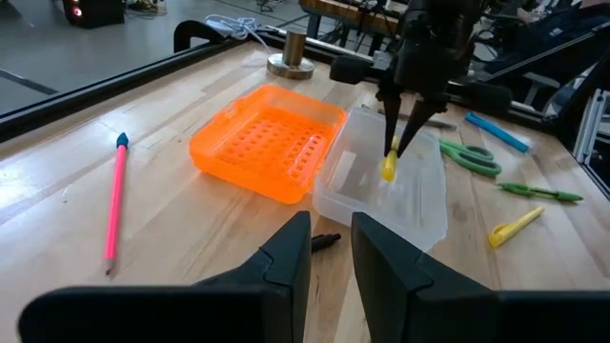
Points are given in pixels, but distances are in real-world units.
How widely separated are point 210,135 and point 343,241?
0.190m

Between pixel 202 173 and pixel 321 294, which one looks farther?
pixel 202 173

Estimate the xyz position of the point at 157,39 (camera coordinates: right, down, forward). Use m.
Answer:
(-1.444, -1.302, 2.957)

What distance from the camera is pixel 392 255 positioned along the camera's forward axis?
2.90 inches

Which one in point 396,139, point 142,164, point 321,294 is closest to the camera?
point 321,294

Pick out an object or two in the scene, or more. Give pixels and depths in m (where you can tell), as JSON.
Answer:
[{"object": "pink pencil", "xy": [115, 199], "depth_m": 0.269}, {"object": "supply box", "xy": [382, 186]}]

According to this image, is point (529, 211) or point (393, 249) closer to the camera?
point (393, 249)

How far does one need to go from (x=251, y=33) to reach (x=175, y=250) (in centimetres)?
60.0

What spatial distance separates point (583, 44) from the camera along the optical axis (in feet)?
1.925

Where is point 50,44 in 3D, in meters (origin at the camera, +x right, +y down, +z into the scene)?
(-2.020, -1.025, 2.407)

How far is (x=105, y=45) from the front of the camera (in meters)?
2.606

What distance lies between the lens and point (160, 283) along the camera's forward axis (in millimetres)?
223

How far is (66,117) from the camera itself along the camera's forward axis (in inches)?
13.88

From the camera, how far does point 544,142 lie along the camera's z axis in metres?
0.624

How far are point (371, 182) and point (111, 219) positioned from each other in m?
0.274

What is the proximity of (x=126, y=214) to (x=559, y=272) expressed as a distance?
1.419 ft

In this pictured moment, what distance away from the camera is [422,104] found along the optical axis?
332 mm

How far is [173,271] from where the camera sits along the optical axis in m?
0.234
